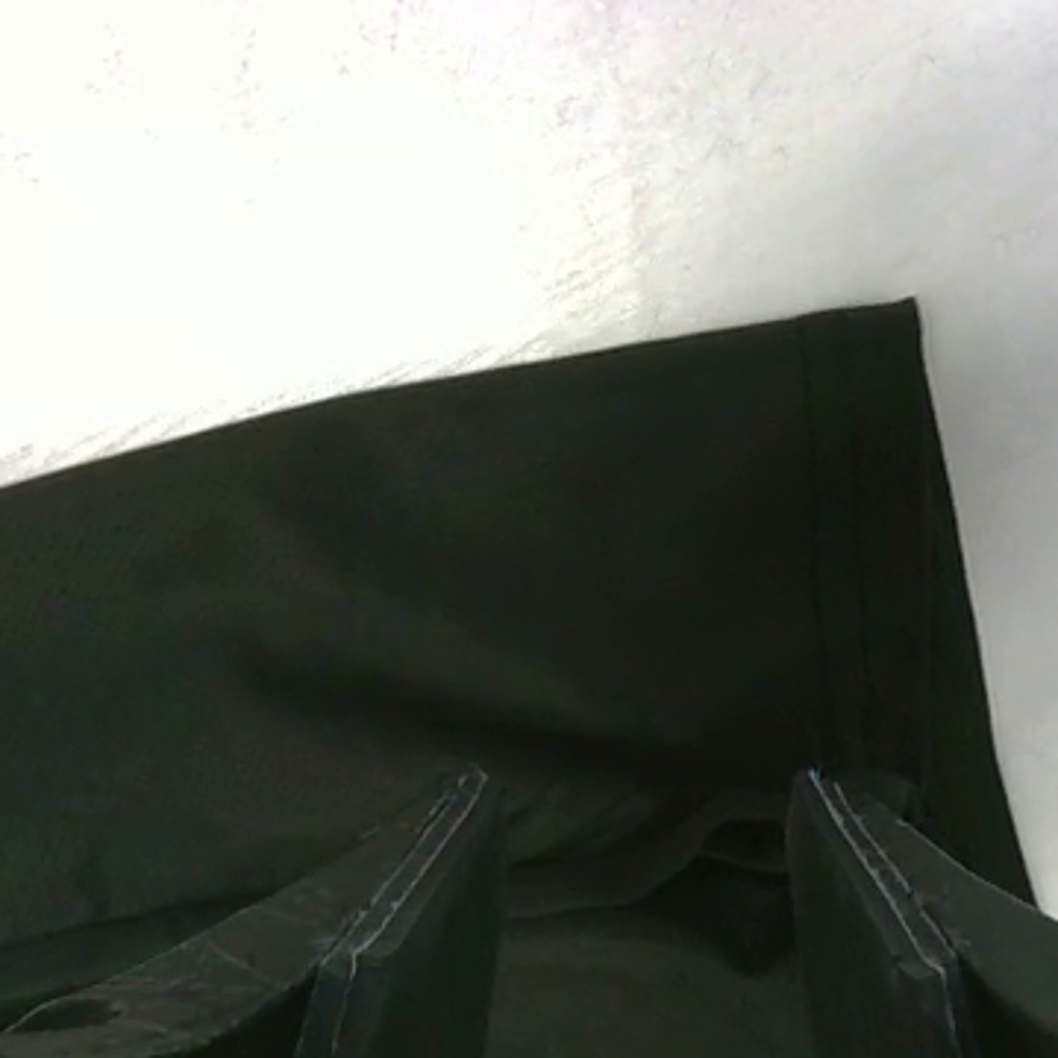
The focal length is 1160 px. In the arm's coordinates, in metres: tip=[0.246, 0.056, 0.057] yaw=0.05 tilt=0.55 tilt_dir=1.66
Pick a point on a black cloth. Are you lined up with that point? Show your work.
Black cloth: pixel (45, 721)
Spot straight below the gripper: (639, 650)
Offset right in the picture: about -0.108 m
Offset up in the picture: about -0.015 m
Picture right, in the arm's axes = (cos(yaw), sin(yaw)) = (cos(0.05), sin(0.05)) = (0.999, 0.050)
Picture up, in the arm's axes = (-sin(yaw), cos(yaw)) = (-0.050, 0.999)
Move = offset right * picture right + offset up * picture up = -0.108 * (0.999, 0.050) + (-0.015) * (-0.050, 0.999) = (-0.107, -0.020) m
New position = tip + move = (0.246, 0.056) + (-0.107, -0.020) = (0.139, 0.036) m
Distance to move = sqrt((-0.107)^2 + (-0.020)^2) = 0.109 m
Lined up (within 0.02 m)? 0.109 >= 0.02, so no
